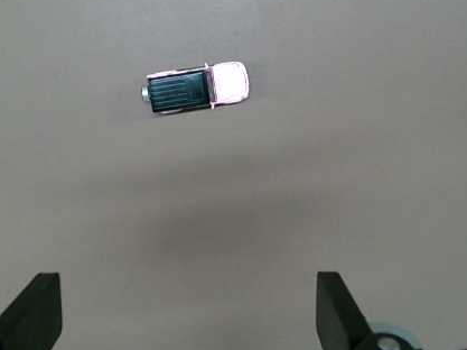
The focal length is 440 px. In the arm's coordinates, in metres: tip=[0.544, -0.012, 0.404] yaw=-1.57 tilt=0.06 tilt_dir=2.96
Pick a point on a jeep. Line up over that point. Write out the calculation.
Jeep: pixel (195, 89)
Spot straight below the gripper: (213, 116)
Offset right in the image ≈ -0.021 m
Offset up in the image ≈ 0.040 m
Image right, in the arm's axes = (cos(yaw), sin(yaw)) = (cos(-1.57), sin(-1.57)) = (0.001, -1.000)
Image up, in the arm's axes = (-sin(yaw), cos(yaw)) = (1.000, 0.001)
Move = offset right × image right + offset up × image up = -0.021 × (0.001, -1.000) + 0.040 × (1.000, 0.001) = (0.040, 0.021) m
New position = tip + move = (0.544, -0.012) + (0.040, 0.021) = (0.584, 0.009) m
Distance to move = √(0.040² + 0.021²) = 0.045 m
Lined up before the move (within 0.02 m)? 0.045 ≥ 0.02, so no
